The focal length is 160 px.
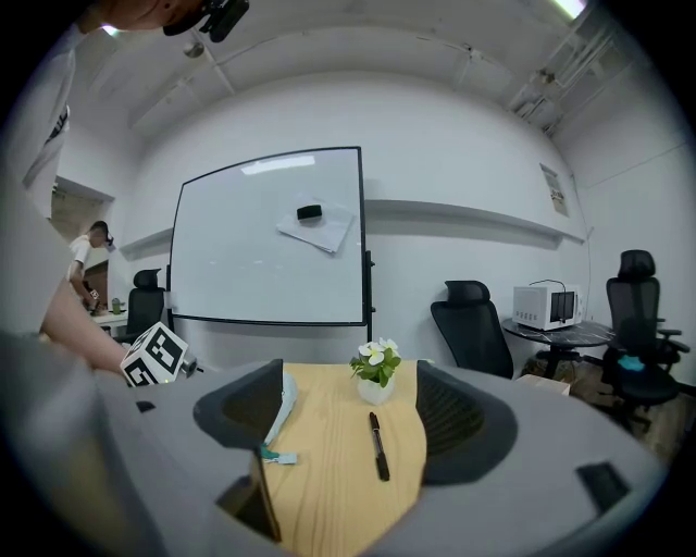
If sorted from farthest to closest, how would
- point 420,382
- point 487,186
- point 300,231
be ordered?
point 487,186
point 300,231
point 420,382

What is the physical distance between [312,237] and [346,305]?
33.2cm

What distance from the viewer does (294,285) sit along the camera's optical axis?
2.320ft

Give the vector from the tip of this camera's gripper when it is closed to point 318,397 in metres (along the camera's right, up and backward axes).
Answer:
(-0.065, -0.230, -0.244)

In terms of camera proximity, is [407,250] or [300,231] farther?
[407,250]

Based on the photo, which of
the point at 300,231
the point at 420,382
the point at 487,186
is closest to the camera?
the point at 420,382

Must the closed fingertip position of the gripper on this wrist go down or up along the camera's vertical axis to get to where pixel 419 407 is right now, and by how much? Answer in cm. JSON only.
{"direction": "down", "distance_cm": 1.8}

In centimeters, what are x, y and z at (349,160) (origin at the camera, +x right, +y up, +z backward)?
(1.1, 60.5, -70.5)

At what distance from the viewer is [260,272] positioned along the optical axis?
70.8cm

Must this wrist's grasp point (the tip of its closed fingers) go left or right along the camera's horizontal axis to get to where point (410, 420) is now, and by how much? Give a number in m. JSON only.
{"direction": "right", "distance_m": 0.130}

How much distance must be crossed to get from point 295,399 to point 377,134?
1.39 m

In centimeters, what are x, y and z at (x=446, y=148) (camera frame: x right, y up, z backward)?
(68.9, 93.2, -85.1)

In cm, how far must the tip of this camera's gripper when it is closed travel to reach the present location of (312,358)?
100.5

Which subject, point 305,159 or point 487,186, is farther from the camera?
point 487,186

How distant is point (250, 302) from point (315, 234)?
1.461 feet

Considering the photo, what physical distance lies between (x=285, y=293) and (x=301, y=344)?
445 millimetres

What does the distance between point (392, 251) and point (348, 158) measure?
23.08 inches

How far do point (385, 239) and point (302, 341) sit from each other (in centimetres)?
82.6

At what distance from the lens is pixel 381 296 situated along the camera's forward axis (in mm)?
993

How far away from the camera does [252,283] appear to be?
2.327 feet

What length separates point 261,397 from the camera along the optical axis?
6.2 cm

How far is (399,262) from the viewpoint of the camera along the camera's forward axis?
3.261 feet

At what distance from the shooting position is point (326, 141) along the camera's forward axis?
0.86 meters

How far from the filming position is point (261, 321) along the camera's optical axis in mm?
710

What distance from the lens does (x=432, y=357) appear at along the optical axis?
981 millimetres

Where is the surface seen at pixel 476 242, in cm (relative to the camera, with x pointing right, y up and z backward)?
(93.3, 29.0, -98.7)

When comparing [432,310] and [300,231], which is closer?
[300,231]
